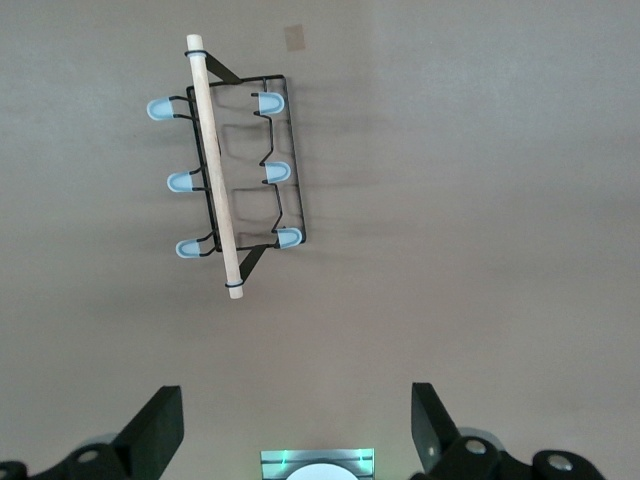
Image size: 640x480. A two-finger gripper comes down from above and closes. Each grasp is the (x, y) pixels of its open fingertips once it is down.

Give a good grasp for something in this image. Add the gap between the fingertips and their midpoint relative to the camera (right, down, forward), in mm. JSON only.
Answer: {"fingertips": [[261, 125], [286, 88]], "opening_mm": 46, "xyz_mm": [-52, -144, 406]}

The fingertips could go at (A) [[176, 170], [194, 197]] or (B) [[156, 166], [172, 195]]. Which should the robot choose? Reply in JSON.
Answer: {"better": "A", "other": "slips"}

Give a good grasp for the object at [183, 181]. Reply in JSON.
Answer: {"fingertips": [[189, 159], [192, 197]]}

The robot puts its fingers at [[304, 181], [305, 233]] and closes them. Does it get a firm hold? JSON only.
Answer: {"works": false, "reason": "misses"}

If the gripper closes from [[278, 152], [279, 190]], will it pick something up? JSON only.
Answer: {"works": true}

